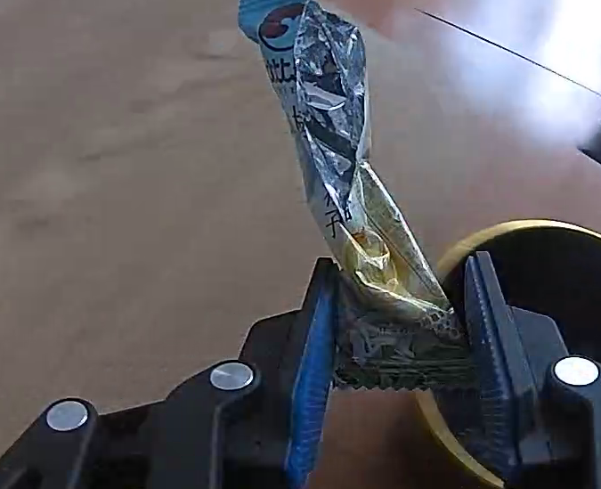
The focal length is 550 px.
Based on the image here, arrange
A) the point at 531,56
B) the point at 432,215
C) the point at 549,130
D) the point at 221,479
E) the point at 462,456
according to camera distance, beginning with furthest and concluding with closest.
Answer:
the point at 531,56 → the point at 549,130 → the point at 462,456 → the point at 432,215 → the point at 221,479

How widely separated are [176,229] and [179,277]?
22 millimetres

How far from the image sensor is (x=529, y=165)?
82.2cm

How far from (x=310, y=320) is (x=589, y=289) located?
0.440 metres

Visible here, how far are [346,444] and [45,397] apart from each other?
0.469 meters

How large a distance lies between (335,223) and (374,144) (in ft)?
0.440

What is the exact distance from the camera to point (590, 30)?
1048 mm

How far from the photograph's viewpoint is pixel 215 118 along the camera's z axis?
0.817 feet

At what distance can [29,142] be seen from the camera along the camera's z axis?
23.9 centimetres

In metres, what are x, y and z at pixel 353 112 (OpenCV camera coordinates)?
(0.012, -0.030, 0.122)

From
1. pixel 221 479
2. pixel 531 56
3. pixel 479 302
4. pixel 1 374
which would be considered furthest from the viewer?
pixel 531 56

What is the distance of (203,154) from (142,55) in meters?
0.081

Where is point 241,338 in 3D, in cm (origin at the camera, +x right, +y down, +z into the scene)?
(-2.1, 3.4, 19.2)

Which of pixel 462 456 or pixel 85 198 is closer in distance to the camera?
pixel 85 198

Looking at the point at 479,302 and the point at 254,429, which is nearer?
the point at 254,429

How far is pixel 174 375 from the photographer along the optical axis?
18.3 cm

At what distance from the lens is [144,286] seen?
202 millimetres

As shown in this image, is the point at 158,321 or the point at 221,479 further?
the point at 158,321

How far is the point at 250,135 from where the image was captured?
0.798 ft

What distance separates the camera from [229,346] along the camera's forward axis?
0.190 meters

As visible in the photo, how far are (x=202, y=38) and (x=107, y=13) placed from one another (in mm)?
70

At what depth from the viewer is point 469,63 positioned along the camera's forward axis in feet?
3.143

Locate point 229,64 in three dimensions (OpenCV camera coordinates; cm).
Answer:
(-3.8, -9.1, 27.0)
